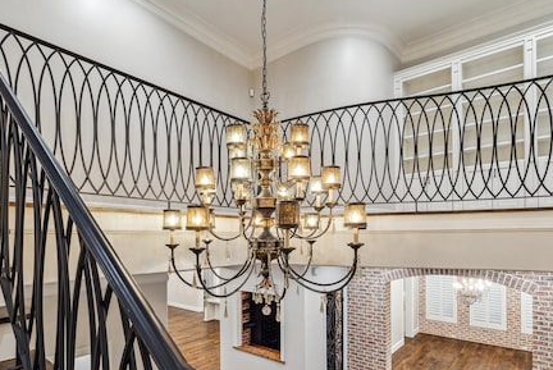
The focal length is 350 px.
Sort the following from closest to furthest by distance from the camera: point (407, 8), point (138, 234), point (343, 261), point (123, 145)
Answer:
point (138, 234), point (343, 261), point (123, 145), point (407, 8)

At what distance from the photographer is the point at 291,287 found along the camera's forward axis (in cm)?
516

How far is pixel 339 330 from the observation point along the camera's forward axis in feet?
19.8

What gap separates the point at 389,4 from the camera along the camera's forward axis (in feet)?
15.9

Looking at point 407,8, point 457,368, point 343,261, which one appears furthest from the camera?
point 457,368

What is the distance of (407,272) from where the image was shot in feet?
18.7

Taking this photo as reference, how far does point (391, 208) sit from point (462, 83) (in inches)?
75.8

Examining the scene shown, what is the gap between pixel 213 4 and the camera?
4667 millimetres

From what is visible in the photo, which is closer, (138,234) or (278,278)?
(138,234)

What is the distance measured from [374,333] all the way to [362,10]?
4.85 metres

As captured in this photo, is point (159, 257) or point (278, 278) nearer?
point (159, 257)

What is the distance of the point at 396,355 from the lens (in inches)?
301

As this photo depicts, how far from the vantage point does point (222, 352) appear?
19.6 ft

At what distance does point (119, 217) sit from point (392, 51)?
483 centimetres

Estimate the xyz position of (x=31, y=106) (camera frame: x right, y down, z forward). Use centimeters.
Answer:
(-237, -74, 335)

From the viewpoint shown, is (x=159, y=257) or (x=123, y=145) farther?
(x=123, y=145)

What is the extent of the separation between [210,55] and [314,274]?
3.63 meters

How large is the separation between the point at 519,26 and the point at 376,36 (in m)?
1.77

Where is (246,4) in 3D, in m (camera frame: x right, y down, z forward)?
(-0.40, -2.28, 4.72)

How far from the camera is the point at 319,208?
2.47m

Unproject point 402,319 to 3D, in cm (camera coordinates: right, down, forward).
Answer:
(298, 322, 829)

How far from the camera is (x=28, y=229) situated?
2.10m

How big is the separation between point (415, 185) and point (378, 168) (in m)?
0.59
